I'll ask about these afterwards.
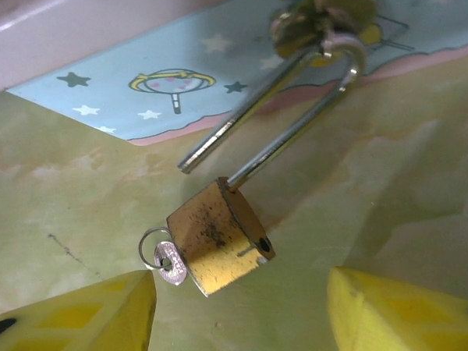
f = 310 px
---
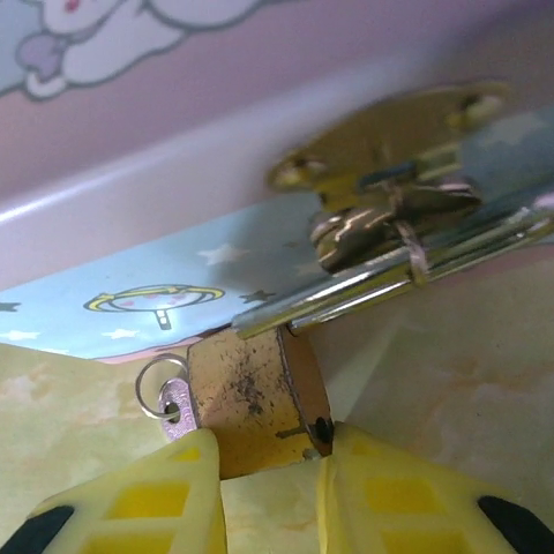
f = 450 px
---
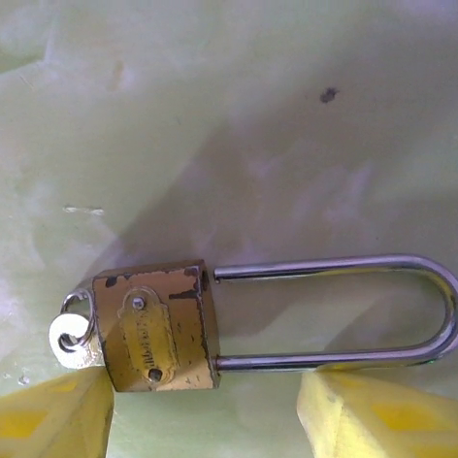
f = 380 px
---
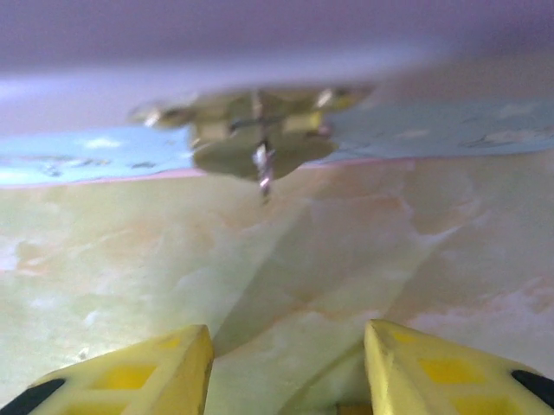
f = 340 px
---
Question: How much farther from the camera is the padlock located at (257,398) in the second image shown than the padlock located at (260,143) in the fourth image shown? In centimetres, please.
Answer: 3.0

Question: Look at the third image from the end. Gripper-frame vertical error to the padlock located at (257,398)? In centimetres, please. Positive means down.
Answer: -1.4

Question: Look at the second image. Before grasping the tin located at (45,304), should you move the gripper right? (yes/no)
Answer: No.

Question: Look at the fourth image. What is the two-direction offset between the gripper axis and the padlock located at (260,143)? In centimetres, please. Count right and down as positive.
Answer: (-0.5, -5.8)

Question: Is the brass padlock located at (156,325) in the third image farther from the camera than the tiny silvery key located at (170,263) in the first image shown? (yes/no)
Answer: No.

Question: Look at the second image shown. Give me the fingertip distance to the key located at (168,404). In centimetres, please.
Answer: 3.2

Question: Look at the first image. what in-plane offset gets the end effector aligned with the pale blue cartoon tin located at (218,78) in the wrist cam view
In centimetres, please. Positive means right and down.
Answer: (-0.7, -5.8)

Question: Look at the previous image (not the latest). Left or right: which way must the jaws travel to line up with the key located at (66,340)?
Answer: left

